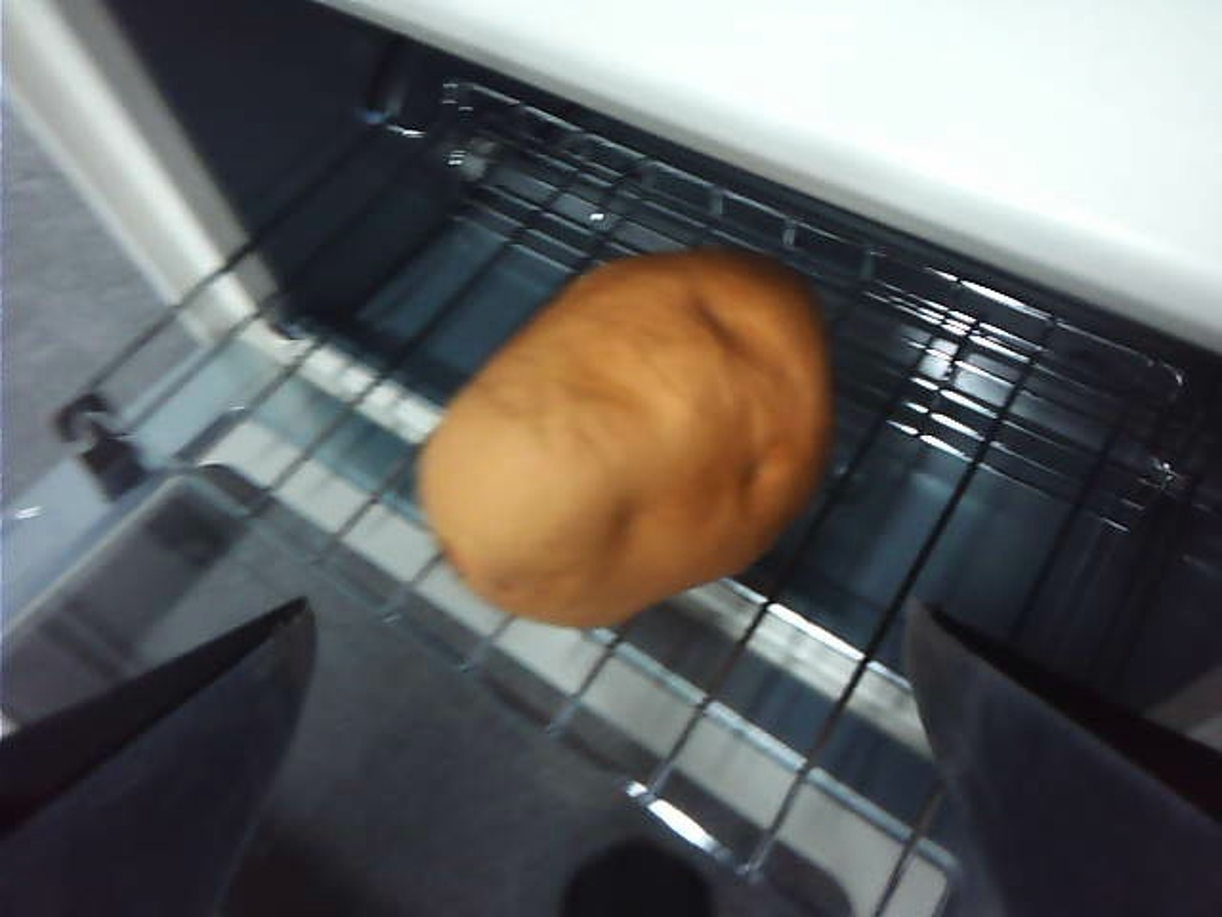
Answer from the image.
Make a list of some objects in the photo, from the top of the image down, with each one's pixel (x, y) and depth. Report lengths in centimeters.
white toaster oven: [338, 216], 27.1 cm
brown potato: [661, 423], 14.3 cm

